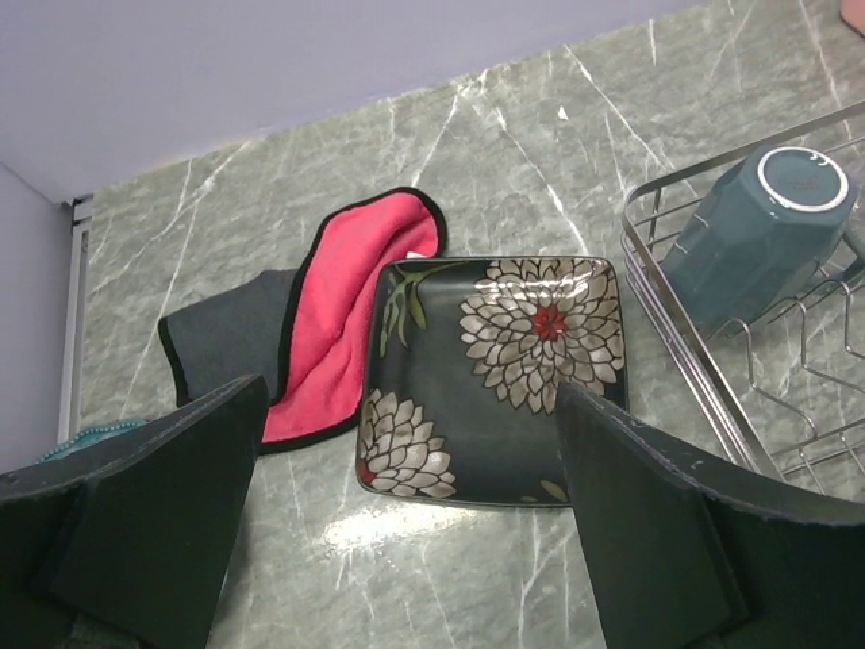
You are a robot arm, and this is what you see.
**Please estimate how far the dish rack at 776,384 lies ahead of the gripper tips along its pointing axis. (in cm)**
Roughly 13.5 cm.

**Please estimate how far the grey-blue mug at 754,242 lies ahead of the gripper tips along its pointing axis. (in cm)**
Roughly 14.8 cm.

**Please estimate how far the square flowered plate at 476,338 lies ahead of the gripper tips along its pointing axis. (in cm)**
Roughly 18.5 cm.

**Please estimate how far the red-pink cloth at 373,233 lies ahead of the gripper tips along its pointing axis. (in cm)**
Roughly 27.2 cm.

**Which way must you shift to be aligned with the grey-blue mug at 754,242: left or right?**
Right.

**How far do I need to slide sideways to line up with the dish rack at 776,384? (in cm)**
25.9 cm to the right.

